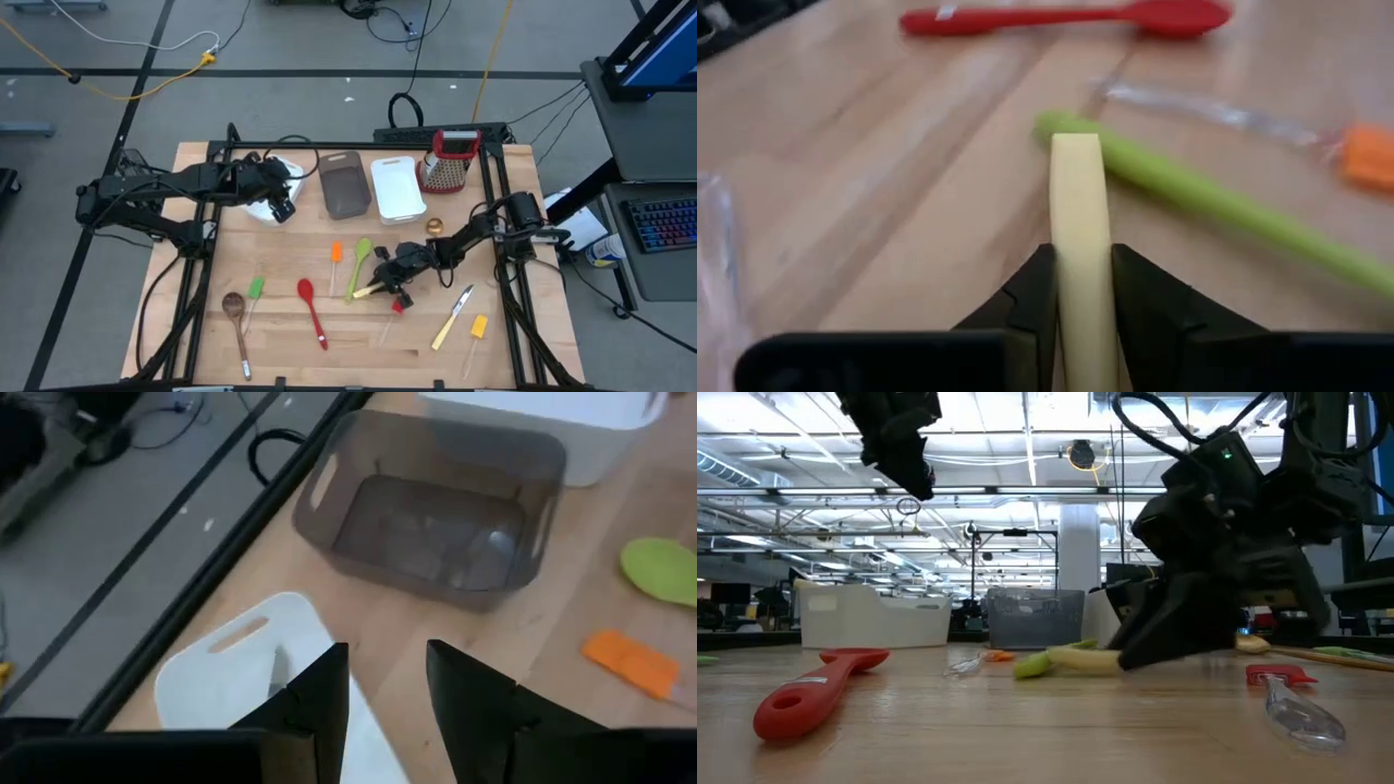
From the lens, the white tub at (593, 442) is about 27.5 centimeters away.
The z-distance from the camera to the point at (635, 578) is 29.2 centimeters.
The vector from the point at (62, 422) to the white tub at (593, 442) has a length of 238.0 centimeters.
